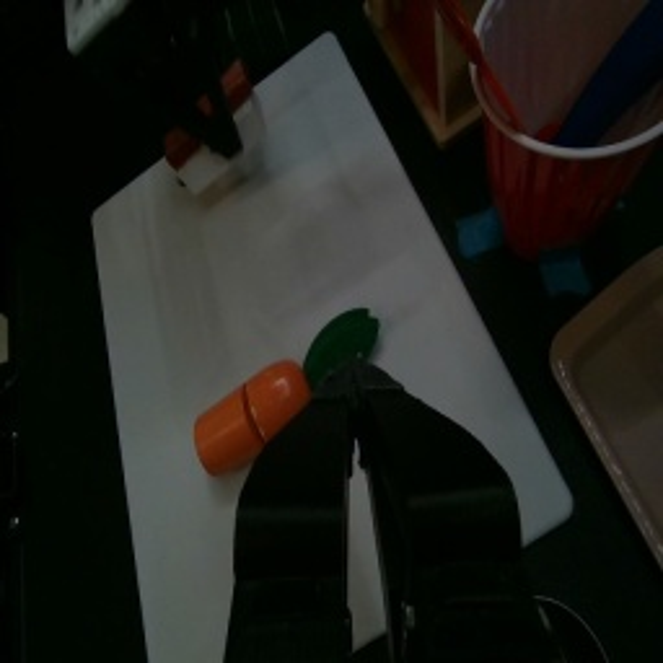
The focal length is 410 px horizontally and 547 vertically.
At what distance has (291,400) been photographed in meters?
0.247

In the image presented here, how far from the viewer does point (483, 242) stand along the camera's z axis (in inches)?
10.94

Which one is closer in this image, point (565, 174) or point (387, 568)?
point (387, 568)

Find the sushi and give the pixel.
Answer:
[208,148]

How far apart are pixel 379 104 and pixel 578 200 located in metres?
0.189

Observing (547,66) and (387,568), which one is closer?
(387,568)

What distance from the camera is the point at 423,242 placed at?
28.9cm

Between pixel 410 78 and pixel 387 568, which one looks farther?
pixel 410 78

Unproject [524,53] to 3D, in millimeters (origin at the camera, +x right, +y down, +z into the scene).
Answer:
(107, -116, 225)

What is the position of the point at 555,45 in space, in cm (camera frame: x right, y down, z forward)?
(12.5, -12.0, 22.6)

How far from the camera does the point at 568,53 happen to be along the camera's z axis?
229mm

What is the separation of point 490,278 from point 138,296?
283 mm

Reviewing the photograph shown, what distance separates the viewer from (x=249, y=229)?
335mm

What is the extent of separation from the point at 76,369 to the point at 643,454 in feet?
1.335

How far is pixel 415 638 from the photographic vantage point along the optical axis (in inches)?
2.01

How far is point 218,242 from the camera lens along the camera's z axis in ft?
1.115

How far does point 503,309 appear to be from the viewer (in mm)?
261

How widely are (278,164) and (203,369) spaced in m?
0.145
